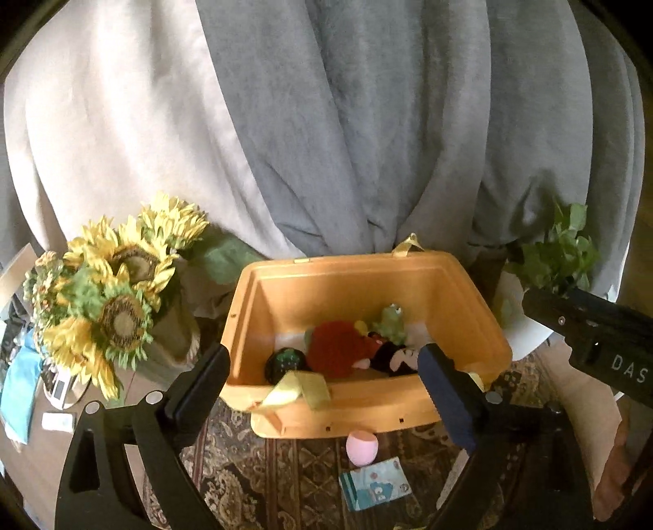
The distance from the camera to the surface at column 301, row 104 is 0.21 m.
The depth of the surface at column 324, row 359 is 0.29 m.
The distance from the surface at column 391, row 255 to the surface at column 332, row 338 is 0.13 m.
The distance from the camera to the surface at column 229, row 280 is 0.30 m.
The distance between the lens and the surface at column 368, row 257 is 0.33 m.
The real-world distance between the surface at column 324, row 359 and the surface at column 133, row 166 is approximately 0.38 m.
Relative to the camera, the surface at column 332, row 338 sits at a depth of 0.31 m.
